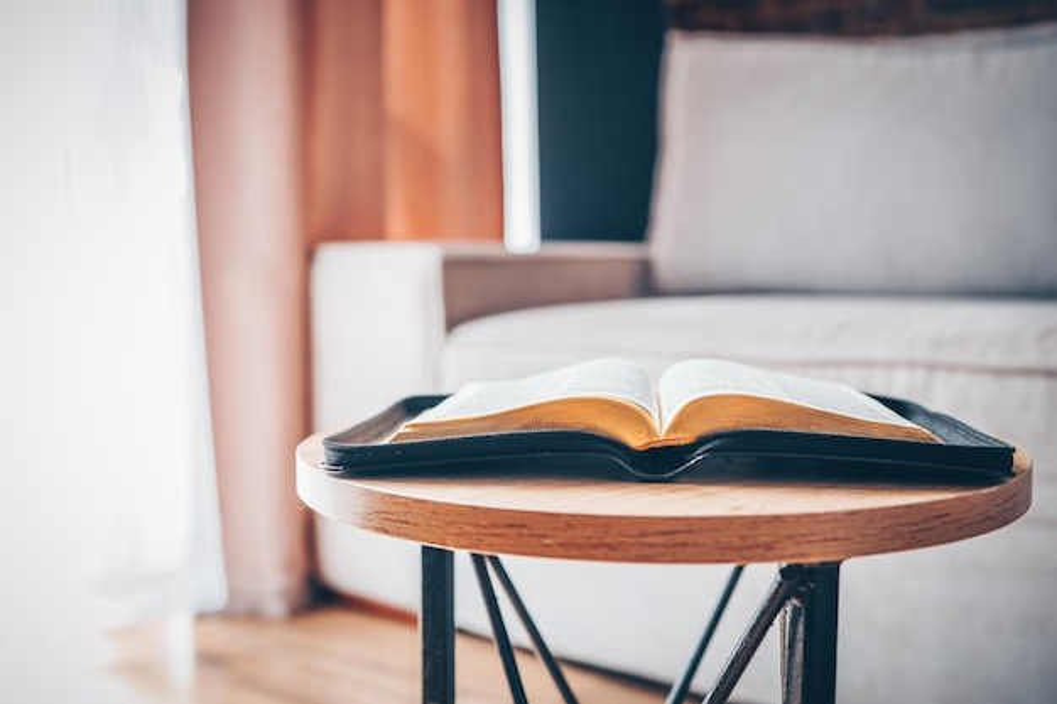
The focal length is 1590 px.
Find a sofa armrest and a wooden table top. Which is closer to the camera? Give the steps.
Sofa armrest: at (431, 299), depth ~ 163.4 cm
Wooden table top: at (667, 515), depth ~ 81.6 cm
Compare the depths: 81.6 < 163.4
Closer to the camera: wooden table top
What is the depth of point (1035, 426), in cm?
127.0
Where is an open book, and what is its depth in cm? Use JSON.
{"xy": [662, 424], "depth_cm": 92.2}
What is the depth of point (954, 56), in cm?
180.8
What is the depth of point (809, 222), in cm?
183.7
